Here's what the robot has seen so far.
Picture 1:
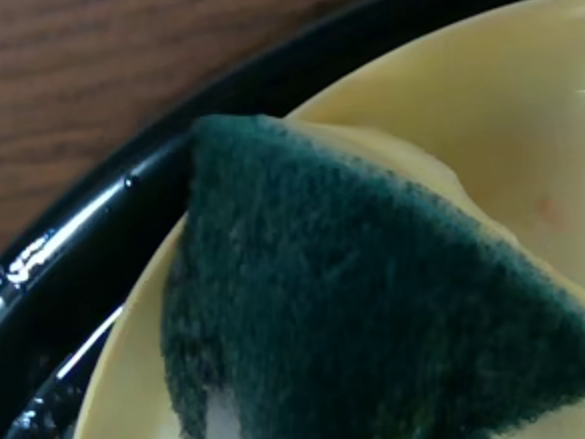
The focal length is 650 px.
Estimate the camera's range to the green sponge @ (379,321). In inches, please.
3.2 inches
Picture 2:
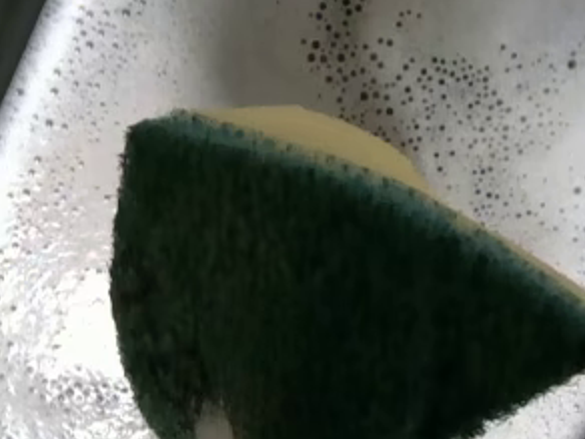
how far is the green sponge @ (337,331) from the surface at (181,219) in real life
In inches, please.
1.0 inches
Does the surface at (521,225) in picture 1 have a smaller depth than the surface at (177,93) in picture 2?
yes
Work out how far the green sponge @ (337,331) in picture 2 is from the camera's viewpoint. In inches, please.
2.9 inches
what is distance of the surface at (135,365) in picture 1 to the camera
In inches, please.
4.1 inches
